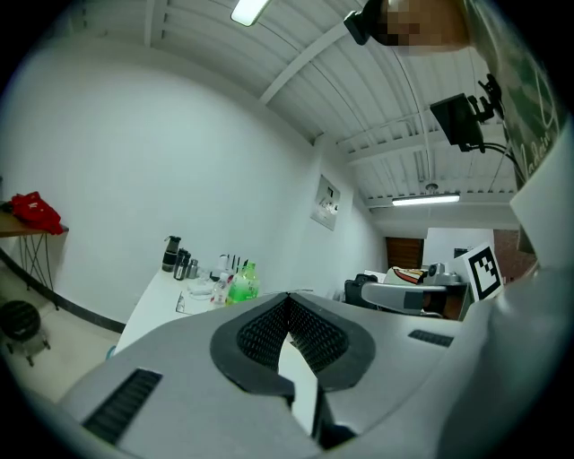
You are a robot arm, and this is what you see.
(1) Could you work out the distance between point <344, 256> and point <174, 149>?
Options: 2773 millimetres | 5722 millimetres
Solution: 2773 millimetres
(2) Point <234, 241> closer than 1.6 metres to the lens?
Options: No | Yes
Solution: Yes
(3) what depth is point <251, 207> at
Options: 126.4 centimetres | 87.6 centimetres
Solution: 126.4 centimetres
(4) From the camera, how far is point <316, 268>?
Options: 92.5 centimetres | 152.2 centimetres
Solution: 152.2 centimetres
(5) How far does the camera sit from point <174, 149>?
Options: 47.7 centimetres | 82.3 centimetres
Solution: 82.3 centimetres
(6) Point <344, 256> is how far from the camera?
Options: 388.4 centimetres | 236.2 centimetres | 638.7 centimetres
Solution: 236.2 centimetres
